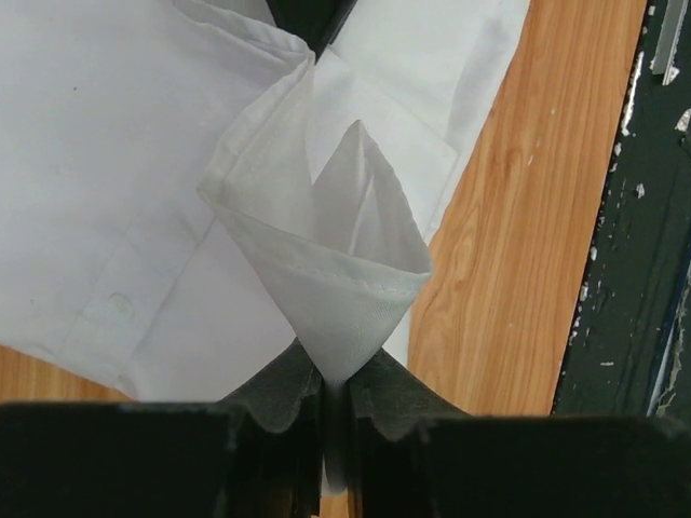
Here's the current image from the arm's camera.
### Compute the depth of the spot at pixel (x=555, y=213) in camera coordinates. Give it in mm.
257 mm from the camera.

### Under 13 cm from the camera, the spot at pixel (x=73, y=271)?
No.

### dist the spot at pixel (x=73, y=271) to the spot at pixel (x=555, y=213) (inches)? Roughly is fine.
roughly 10 in

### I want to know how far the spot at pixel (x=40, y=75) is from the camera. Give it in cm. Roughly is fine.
The camera is 20 cm from the spot at pixel (x=40, y=75).

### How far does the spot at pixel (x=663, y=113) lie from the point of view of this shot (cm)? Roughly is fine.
Roughly 25 cm from the viewpoint.

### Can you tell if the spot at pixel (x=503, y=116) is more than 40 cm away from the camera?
No.

